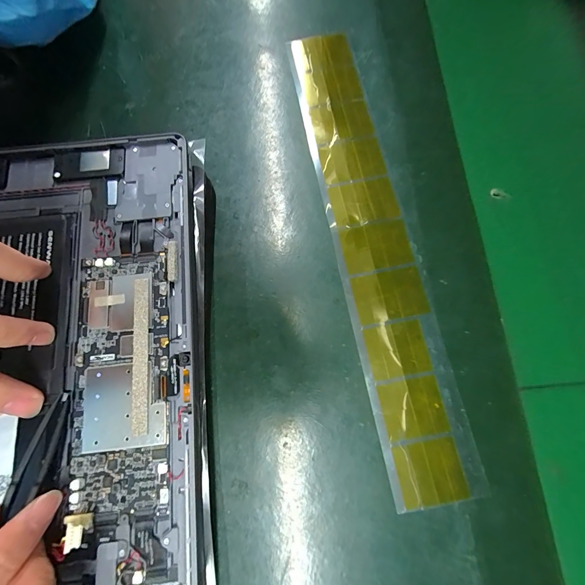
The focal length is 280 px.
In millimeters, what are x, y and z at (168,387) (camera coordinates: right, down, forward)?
(-60, 46, 136)

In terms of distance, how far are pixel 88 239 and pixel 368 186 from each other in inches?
6.76

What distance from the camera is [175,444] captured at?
13.0cm

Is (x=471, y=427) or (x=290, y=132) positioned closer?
(x=471, y=427)

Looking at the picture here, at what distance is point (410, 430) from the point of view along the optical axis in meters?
0.155

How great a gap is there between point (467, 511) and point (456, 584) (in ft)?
0.107

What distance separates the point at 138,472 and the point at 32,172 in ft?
0.575

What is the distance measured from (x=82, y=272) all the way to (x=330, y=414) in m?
0.154

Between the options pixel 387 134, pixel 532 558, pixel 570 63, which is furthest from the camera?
pixel 570 63

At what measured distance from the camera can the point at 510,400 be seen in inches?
6.17

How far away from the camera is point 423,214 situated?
0.183 meters

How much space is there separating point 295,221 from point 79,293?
12.9 centimetres

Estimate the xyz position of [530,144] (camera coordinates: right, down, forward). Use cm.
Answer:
(56.7, -35.3, 67.1)

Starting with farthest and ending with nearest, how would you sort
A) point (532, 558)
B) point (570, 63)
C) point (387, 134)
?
point (570, 63)
point (387, 134)
point (532, 558)

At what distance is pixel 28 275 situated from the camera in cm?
12.8

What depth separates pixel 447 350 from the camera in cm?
16.3

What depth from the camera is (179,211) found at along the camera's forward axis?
15.5 cm

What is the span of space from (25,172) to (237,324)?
0.151 m

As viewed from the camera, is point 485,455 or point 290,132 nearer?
point 485,455

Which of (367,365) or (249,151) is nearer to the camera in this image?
(367,365)

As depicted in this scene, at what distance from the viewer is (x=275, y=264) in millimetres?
182

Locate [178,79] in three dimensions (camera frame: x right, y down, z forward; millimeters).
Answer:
(-85, -159, 211)

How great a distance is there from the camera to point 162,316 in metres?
0.145
